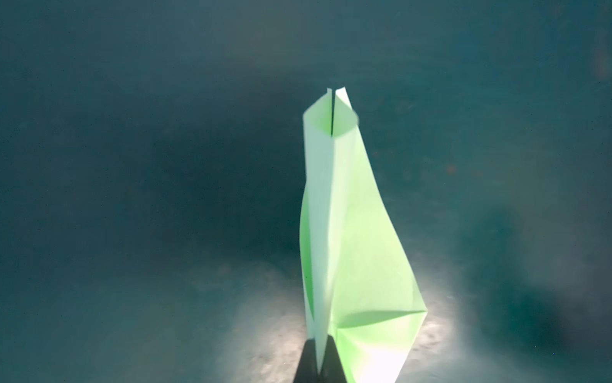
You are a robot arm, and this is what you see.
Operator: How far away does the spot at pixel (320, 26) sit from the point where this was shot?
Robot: 17 centimeters
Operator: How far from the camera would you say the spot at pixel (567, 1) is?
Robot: 17 centimeters
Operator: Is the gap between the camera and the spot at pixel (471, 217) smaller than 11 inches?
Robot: Yes
